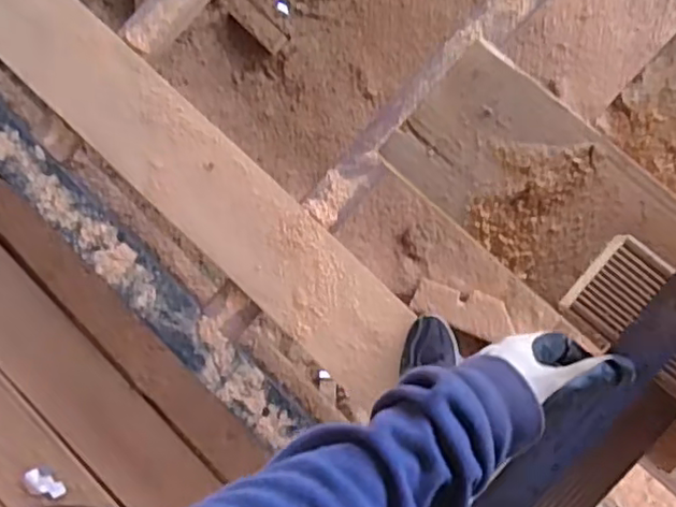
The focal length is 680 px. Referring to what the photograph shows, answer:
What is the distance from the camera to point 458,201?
0.61 m

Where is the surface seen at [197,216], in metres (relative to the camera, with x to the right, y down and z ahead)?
(-0.272, -0.072, 1.341)

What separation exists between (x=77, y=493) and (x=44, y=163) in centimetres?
70.5

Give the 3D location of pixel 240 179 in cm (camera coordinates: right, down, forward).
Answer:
(-18.5, -14.1, 131.8)

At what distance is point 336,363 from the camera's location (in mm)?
1250

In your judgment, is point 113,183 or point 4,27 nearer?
point 4,27

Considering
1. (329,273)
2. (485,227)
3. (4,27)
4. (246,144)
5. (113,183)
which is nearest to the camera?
(485,227)

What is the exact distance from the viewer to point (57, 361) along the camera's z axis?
150.5 cm

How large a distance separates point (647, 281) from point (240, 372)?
3.120 ft

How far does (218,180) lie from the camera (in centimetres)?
133.0

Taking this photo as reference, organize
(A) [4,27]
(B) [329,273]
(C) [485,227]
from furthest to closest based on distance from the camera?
(A) [4,27] > (B) [329,273] > (C) [485,227]

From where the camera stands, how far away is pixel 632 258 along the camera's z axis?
481 mm

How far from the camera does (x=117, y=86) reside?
1.38m

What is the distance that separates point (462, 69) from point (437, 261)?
1570 mm

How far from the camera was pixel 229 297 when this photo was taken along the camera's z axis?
52.14 inches

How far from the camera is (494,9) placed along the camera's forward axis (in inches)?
49.67

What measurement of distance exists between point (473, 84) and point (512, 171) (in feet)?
0.28

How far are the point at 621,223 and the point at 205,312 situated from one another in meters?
0.92

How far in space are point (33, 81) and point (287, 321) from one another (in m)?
0.74

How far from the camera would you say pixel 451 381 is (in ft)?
1.32

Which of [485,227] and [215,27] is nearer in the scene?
[485,227]

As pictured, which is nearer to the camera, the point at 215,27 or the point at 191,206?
the point at 191,206

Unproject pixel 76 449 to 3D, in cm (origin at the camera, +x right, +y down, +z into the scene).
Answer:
(-55.6, 42.1, 147.3)
